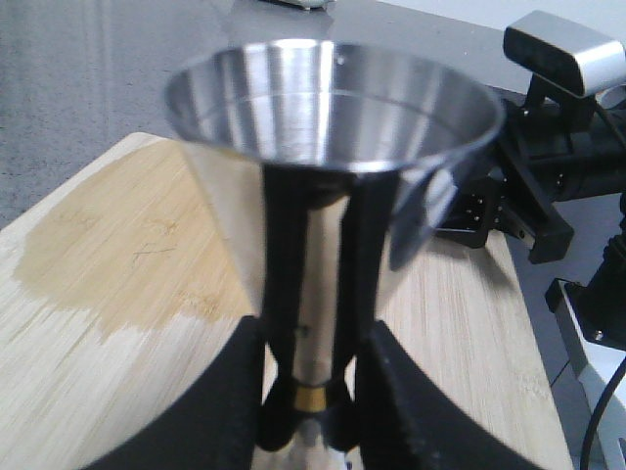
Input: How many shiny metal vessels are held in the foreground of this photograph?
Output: One
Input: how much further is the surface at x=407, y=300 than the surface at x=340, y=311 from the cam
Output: 17.8 cm
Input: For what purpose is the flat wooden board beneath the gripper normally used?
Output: Cutting or serving food
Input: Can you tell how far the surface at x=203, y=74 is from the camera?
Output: 9.5 cm
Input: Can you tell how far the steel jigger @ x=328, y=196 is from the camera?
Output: 6.2 cm
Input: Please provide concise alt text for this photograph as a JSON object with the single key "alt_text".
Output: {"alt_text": "A shiny, flared metal vessel held by a black gripper above a light wooden board on a grey surface, with black mechanical parts to the right."}
